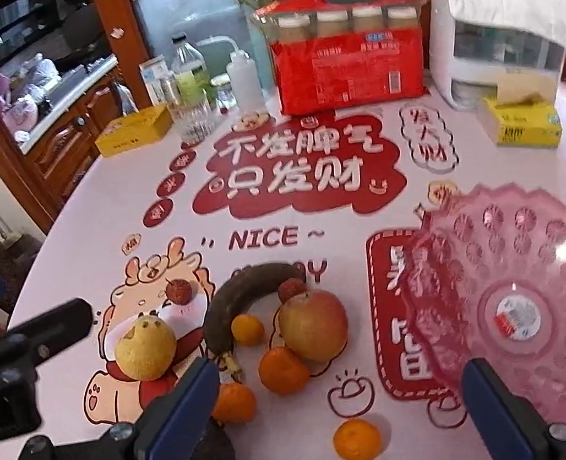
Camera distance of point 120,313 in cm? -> Roughly 40.8 cm from the viewpoint.
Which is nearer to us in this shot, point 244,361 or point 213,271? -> The nearer one is point 244,361.
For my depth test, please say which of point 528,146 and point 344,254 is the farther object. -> Point 528,146, it's more distant.
